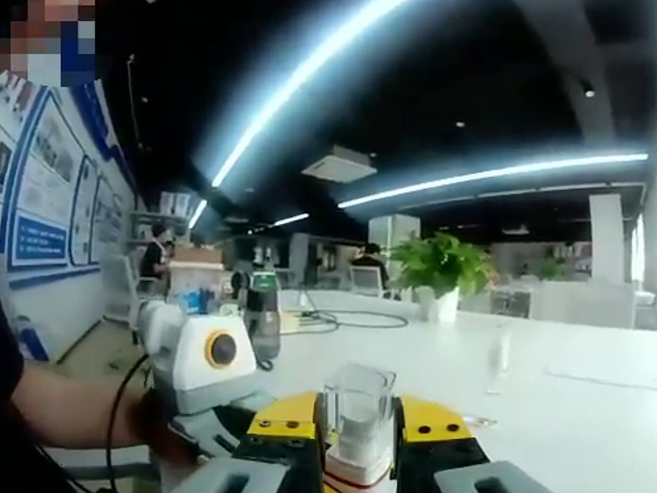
- Give a pixel on a potted plant, and its distance along the optical axis in meters. Write skip for anything that's not in the picture.
- <442, 266>, 0.85 m
- What's the distance to point <310, 156> from the camera position?
- 4.07 m
